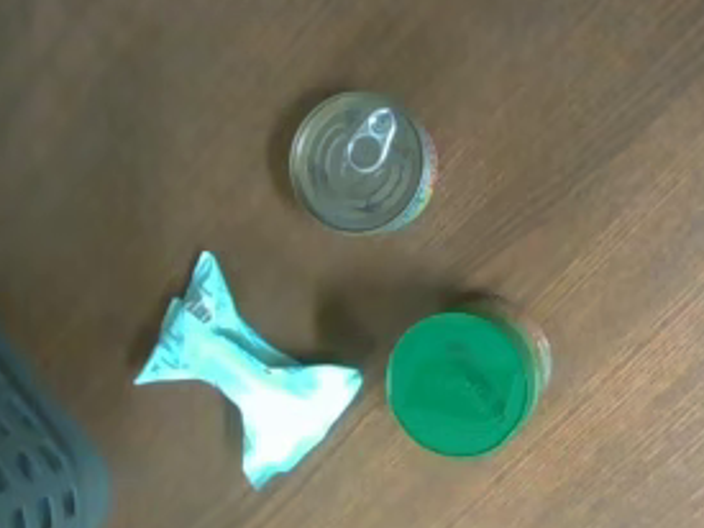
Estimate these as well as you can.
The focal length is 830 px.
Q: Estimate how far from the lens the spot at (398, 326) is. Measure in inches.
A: 18.5 in
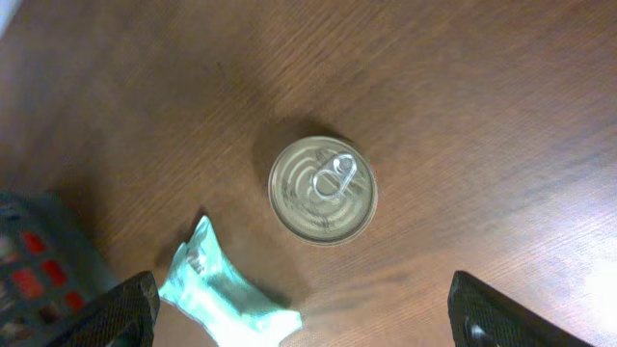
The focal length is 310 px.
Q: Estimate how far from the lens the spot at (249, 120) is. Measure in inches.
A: 10.1 in
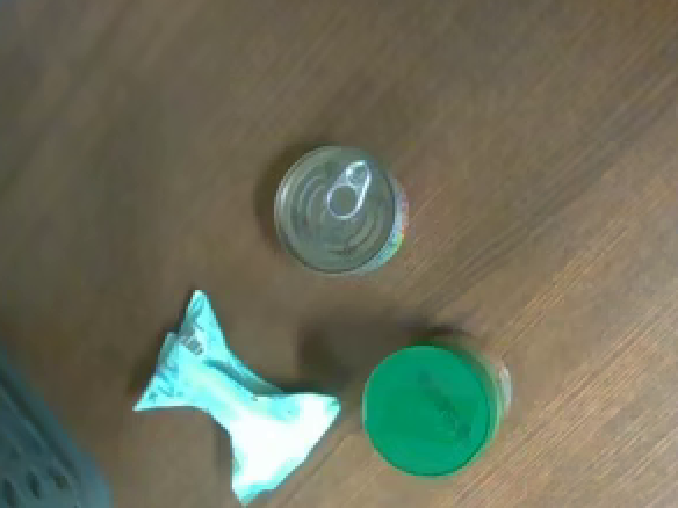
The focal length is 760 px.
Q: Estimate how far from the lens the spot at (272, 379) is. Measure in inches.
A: 19.3 in
